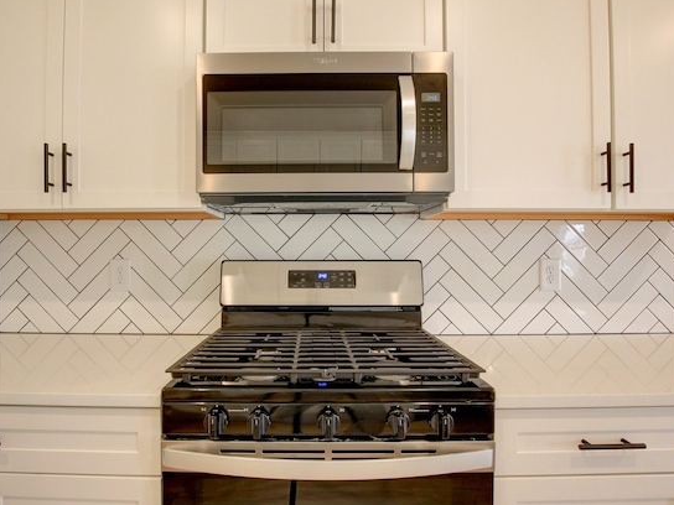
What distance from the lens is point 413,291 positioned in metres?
1.59

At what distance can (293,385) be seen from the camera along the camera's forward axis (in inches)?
39.9

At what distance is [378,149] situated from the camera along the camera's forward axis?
1.28 meters

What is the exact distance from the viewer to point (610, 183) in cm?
135

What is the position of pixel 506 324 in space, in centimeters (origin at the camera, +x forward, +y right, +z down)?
(167, 63, 27)

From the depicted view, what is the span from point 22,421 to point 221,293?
69cm

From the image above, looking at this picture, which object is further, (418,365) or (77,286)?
(77,286)

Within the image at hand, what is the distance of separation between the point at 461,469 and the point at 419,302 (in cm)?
67

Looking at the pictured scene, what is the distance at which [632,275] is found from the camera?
1.69 meters

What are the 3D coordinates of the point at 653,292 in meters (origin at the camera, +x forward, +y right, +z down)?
(1.70, 1.19, 0.15)

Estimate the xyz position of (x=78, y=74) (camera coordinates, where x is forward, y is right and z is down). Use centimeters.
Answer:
(128, -79, -54)

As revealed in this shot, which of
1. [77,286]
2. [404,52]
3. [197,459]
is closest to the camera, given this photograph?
[197,459]

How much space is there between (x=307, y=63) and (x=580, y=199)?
36.1 inches

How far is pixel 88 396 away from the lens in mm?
986

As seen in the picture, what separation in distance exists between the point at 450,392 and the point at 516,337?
741 millimetres

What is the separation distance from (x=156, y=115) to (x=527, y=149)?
44.6 inches

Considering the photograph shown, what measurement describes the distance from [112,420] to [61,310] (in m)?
0.82

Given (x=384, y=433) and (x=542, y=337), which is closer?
(x=384, y=433)

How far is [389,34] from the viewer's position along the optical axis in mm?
1325

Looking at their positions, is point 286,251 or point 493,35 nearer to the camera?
point 493,35

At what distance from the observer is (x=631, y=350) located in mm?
1467

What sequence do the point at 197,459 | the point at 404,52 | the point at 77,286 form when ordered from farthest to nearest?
the point at 77,286
the point at 404,52
the point at 197,459

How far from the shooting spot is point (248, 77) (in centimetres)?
126
